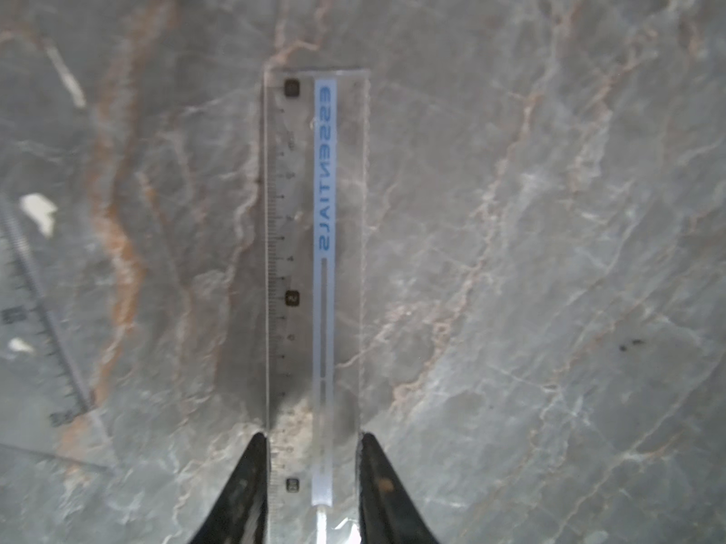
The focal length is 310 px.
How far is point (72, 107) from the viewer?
2.73 inches

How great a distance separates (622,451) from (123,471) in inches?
7.32

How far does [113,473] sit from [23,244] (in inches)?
3.01

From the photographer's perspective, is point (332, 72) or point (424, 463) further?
point (424, 463)

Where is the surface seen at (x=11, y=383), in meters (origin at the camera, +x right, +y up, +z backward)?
(-0.111, -0.033, -0.080)

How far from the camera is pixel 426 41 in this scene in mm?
85

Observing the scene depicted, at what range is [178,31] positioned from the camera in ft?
0.234

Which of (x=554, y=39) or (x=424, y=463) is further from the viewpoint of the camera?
(x=424, y=463)

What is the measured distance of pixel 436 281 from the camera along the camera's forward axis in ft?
0.334

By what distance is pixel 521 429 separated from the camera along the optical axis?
0.122m

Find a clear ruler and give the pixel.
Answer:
(315, 264)

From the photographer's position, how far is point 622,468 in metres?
0.136

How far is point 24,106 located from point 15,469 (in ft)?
0.360

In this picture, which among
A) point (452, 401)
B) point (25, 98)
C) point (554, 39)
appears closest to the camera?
point (25, 98)

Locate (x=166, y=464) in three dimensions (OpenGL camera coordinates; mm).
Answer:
(-69, -63, -98)

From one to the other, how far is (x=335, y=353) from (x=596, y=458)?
0.111 m

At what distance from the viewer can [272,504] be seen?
11.0cm

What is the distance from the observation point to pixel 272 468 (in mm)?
106
